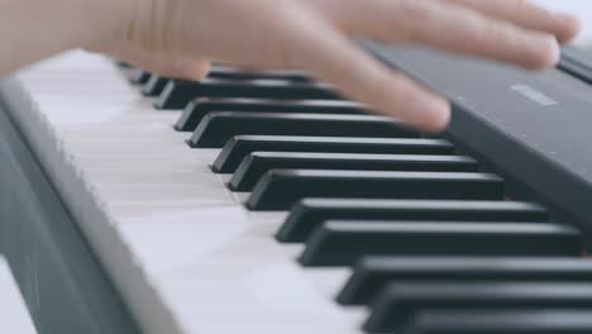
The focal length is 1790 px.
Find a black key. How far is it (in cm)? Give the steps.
Pixel: (437, 241)
Edge pixels: (308, 243), (578, 238)
Apparent size = sqrt((578 - 308)^2 + (243 - 238)^2) = 270 px
Real size ≈ 8.2 cm
Depth = focal length * real size / apparent size = 1790 * 8.2 / 270 = 54.4 cm
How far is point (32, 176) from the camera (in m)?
0.67
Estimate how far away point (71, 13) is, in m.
0.57
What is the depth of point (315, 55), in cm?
53.0
